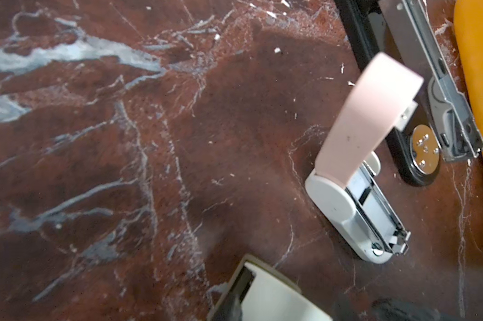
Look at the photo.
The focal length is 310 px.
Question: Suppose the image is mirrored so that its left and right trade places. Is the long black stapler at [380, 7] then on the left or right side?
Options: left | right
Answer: left

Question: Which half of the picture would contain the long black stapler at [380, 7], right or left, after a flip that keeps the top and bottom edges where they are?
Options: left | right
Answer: left

